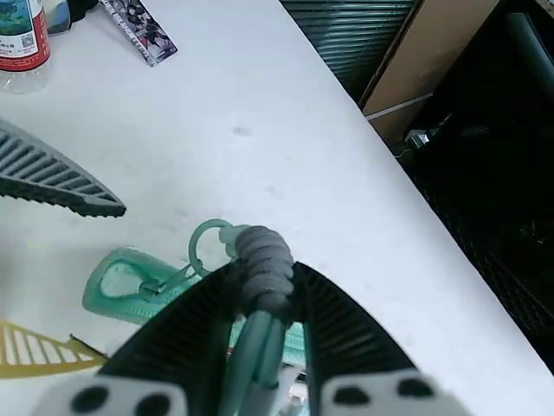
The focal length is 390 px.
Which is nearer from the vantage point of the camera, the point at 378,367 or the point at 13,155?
the point at 378,367

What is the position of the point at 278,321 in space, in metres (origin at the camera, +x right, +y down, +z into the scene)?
(0.002, 0.034, 0.111)

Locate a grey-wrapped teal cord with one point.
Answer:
(260, 256)

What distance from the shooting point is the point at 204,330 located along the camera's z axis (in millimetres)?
94

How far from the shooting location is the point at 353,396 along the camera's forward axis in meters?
0.075

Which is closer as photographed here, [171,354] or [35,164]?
[171,354]

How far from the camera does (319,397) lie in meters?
0.077

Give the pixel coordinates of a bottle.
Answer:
(22, 35)

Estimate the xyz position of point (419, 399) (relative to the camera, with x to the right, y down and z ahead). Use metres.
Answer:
(0.028, 0.037, 0.074)

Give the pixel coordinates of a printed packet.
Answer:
(139, 29)

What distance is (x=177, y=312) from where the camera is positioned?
100 mm

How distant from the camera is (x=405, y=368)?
0.265 ft

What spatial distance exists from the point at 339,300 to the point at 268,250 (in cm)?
3.0

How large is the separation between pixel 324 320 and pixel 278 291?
0.82 inches

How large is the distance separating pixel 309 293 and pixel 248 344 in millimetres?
22

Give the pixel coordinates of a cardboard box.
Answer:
(433, 52)

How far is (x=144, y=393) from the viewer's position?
7.3 cm

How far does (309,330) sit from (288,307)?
0.061 ft

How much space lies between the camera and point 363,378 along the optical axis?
7.9 centimetres

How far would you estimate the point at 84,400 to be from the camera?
0.071 meters
